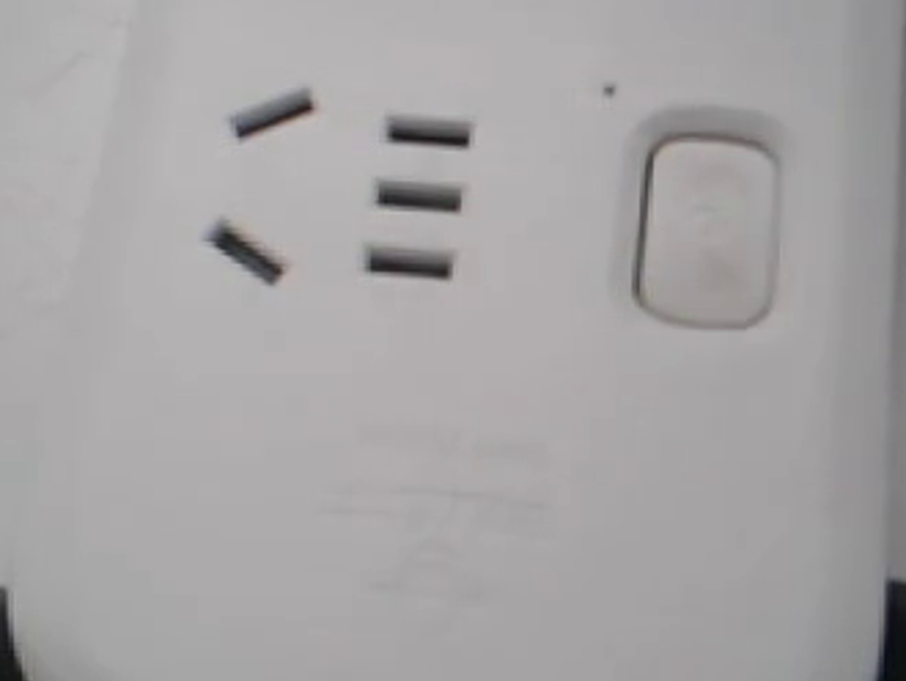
To find the power strip in the image after spotting the switch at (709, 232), should I look left or right?
Answer:
left
Using only one horizontal arrow key, which one, right or left, walks a crosshair from the switch onto the power strip?
Answer:
left
